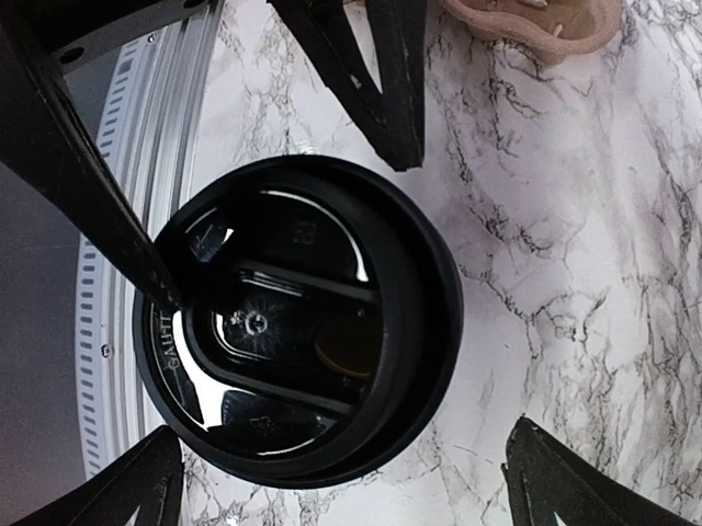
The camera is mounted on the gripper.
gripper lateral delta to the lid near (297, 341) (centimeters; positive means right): -1.1
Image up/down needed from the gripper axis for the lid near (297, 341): up
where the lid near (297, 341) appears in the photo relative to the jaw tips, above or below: above
